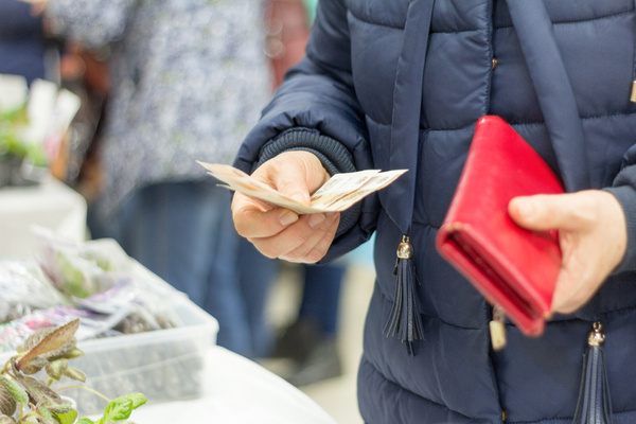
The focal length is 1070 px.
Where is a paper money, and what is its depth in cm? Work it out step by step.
Pixel: (320, 198)
Edge pixels: (197, 162), (403, 173)
Apparent size = sqrt((403 - 197)^2 + (173 - 162)^2) = 206 px
Real size ≈ 16.2 cm
Distance = focal length * real size / apparent size = 1070 * 16.2 / 206 = 84.1 cm
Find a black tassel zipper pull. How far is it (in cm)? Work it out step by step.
Pixel: (405, 300)
Edge pixels: (404, 235), (409, 354)
Apparent size = sqrt((409 - 404)^2 + (354 - 235)^2) = 119 px
Real size ≈ 10.2 cm
Distance = focal length * real size / apparent size = 1070 * 10.2 / 119 = 91.7 cm
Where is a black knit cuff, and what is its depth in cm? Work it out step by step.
Pixel: (323, 154)
Edge pixels: (286, 130), (360, 207)
Apparent size = sqrt((360 - 286)^2 + (207 - 130)^2) = 107 px
Real size ≈ 9.8 cm
Distance = focal length * real size / apparent size = 1070 * 9.8 / 107 = 98.0 cm
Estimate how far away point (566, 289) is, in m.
0.732
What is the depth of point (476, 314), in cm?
90.2
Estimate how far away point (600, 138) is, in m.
0.858
